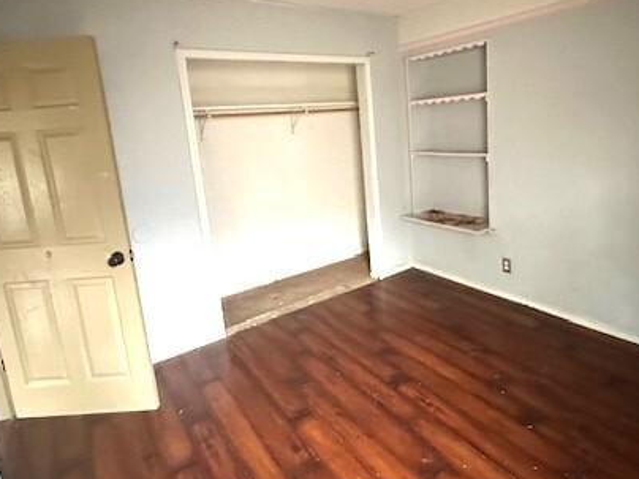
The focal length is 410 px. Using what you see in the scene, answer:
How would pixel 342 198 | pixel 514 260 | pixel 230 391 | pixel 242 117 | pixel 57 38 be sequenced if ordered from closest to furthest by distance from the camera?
pixel 57 38 → pixel 230 391 → pixel 514 260 → pixel 242 117 → pixel 342 198

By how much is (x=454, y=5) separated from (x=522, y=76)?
2.73ft

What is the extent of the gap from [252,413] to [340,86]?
10.0 ft

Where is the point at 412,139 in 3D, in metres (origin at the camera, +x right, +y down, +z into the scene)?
(0.89, -0.96, 3.74)

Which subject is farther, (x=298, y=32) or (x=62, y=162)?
(x=298, y=32)

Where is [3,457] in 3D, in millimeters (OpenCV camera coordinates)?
(-1546, 1059, 2334)

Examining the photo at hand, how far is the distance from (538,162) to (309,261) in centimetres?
248

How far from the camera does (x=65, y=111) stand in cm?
213

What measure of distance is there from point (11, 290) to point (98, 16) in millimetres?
1603

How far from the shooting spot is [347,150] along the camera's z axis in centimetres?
429

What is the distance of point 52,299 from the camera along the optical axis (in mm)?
2411

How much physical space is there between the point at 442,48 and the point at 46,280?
316 centimetres

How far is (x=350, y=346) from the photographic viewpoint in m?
2.88

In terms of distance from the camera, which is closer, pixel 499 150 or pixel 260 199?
pixel 499 150

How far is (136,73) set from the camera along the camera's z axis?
2.56 metres

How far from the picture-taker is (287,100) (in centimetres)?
378

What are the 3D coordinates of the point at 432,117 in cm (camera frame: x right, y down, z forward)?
(105, -113, 356)

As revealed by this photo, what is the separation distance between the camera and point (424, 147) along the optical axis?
12.2 feet

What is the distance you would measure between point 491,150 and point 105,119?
2583 mm

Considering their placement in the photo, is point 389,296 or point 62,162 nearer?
point 62,162

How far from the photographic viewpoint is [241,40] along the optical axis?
111 inches

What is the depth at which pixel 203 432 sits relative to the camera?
2.31 meters

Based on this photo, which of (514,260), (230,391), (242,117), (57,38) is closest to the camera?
(57,38)
